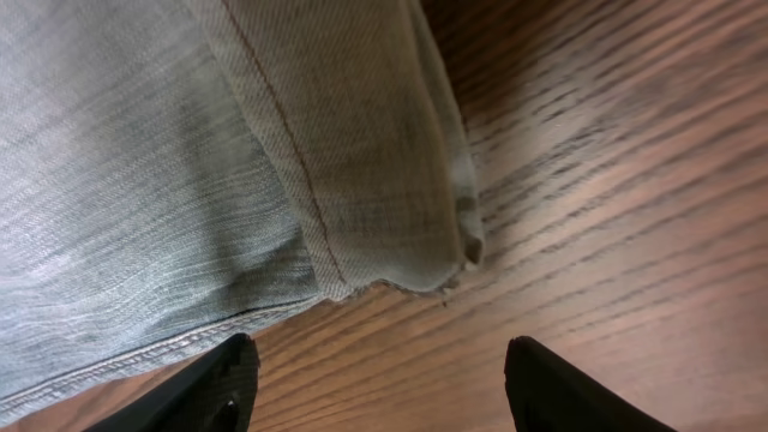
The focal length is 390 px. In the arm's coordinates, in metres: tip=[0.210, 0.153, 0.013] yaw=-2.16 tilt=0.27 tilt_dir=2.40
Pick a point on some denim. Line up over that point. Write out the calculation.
Denim: pixel (238, 175)
Spot straight below the gripper: (383, 284)
Offset right in the image ~ -0.030 m
Offset up in the image ~ 0.043 m
Image right, in the arm's axes = (cos(yaw), sin(yaw)) = (cos(-2.16), sin(-2.16)) = (-0.556, -0.831)
Image up, in the arm's axes = (-sin(yaw), cos(yaw)) = (0.831, -0.556)
Move = offset right * image right + offset up * image up = -0.030 * (-0.556, -0.831) + 0.043 * (0.831, -0.556) = (0.052, 0.001) m
Goal = tip + move = (0.210, 0.153) + (0.052, 0.001) = (0.262, 0.154) m
Distance to move = sqrt(0.052**2 + 0.001**2) = 0.052 m
Lined up before moving (within 0.02 m)? 0.052 >= 0.02, so no
